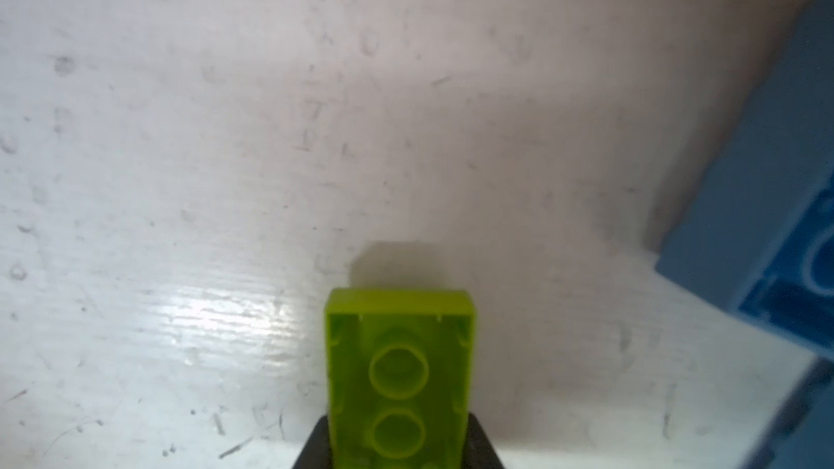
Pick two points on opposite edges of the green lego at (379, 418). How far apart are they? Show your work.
Real span ≈ 3.1 cm
Edges: (329, 418), (466, 418)
Span in the image = 466 - 329 = 137 px
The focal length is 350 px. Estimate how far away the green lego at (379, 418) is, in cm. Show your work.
Depth = focal length × real span / span in the image = 350 × 3.1 / 137 = 7.9 cm
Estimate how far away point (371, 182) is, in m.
0.079
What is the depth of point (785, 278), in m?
0.066
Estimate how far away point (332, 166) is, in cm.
7.8
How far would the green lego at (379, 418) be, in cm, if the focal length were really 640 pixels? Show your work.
Depth = focal length × real span / span in the image = 640 × 3.1 / 137 = 14.5 cm
